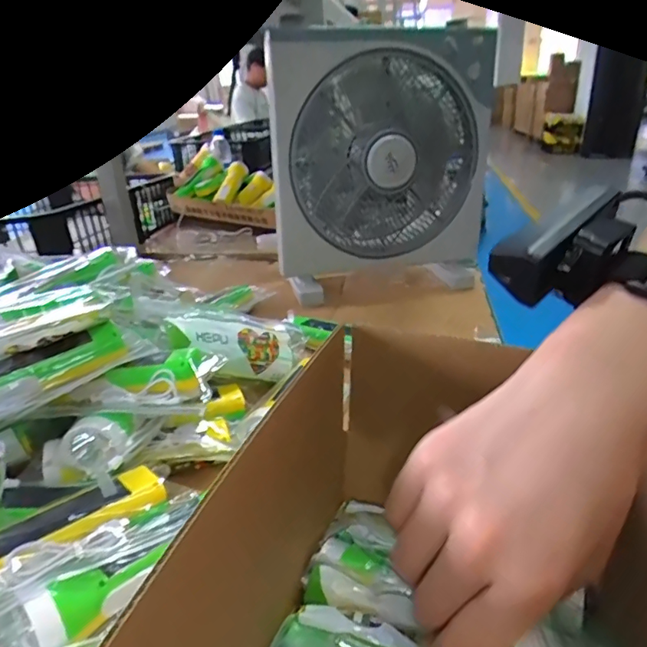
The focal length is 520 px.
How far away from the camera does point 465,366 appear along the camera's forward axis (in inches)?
12.19

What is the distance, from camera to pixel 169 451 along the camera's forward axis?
19.06 inches

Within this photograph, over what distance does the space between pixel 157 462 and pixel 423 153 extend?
2.119 feet

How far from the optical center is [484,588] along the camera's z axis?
19.5 cm

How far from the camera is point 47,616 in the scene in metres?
0.317

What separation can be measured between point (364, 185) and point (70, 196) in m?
1.078

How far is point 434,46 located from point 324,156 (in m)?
0.251

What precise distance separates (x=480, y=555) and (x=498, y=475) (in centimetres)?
3.0

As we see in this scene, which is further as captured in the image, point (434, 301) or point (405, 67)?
point (434, 301)

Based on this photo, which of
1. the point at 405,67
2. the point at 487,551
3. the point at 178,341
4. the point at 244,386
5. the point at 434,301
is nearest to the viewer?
the point at 487,551

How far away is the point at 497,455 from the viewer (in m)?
0.208

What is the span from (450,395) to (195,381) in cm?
24.6

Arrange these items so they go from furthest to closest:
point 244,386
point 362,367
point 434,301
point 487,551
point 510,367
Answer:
point 434,301
point 244,386
point 362,367
point 510,367
point 487,551

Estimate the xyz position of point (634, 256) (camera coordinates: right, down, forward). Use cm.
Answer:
(14.8, -3.2, 24.7)

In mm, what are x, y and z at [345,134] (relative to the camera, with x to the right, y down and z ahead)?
(37, -318, 871)

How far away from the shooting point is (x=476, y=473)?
20.5 centimetres

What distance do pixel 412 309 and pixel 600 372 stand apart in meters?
0.857

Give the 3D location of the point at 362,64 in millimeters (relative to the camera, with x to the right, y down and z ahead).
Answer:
(61, -405, 810)

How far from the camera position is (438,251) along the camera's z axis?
3.103 feet

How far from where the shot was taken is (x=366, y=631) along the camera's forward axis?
0.287m

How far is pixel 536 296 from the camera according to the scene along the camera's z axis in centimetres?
25.2

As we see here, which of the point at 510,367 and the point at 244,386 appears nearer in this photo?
the point at 510,367

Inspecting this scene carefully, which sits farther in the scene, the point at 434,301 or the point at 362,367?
the point at 434,301
